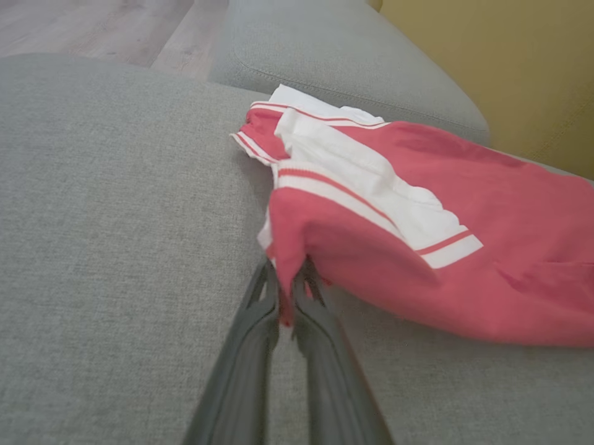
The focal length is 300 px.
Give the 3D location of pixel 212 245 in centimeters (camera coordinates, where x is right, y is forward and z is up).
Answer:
(-4.6, 16.4, -1.2)

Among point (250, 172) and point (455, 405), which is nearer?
point (455, 405)

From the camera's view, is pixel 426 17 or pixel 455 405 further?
pixel 426 17

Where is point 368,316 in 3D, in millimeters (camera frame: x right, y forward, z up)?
(38, 160, -50)

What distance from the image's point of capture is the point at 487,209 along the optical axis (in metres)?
0.25

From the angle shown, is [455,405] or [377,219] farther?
[455,405]

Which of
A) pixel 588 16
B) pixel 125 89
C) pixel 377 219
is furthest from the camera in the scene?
pixel 588 16

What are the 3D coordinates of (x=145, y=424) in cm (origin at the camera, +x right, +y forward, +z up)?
(-5.6, 10.5, -7.6)

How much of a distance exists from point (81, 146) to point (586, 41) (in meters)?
0.77

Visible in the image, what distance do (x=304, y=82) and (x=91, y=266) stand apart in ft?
1.49

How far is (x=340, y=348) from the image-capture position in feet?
0.22

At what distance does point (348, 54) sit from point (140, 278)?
1.913 ft

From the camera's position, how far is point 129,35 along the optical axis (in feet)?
4.16

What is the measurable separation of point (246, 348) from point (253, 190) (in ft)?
0.48

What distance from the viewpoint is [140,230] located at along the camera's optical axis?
0.521ft

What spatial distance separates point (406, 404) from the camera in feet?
0.45

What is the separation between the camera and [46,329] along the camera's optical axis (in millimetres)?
115

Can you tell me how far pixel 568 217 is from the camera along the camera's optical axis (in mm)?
282

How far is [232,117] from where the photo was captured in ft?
0.89

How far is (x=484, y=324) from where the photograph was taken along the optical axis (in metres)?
0.16

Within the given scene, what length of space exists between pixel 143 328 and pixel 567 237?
0.32 metres

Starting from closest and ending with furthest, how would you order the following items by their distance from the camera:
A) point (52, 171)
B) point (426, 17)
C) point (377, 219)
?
1. point (377, 219)
2. point (52, 171)
3. point (426, 17)

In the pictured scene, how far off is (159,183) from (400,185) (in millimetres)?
164
